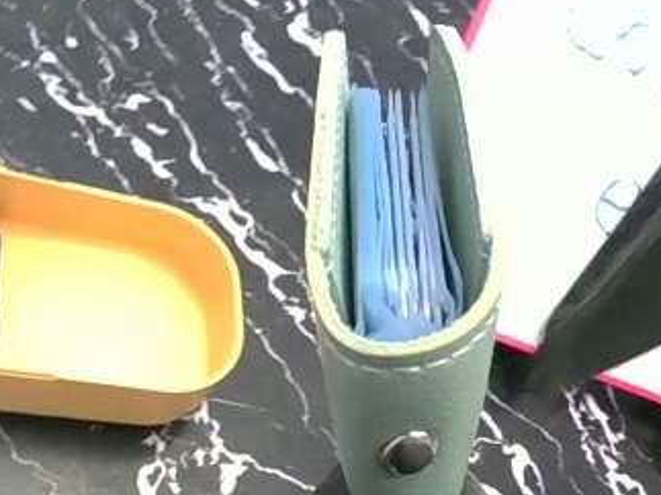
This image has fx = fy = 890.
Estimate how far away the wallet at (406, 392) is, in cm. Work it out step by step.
True span ≈ 1.7 cm
Edges: (328, 397), (485, 388)
Apparent span = √((485 − 328)² + (397 − 388)²) = 157 px
Distance from the camera = focal length × true span ÷ apparent span = 890 × 1.7 ÷ 157 = 9.6 cm
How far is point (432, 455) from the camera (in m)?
0.10
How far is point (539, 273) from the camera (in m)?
0.53
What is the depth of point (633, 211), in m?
0.15
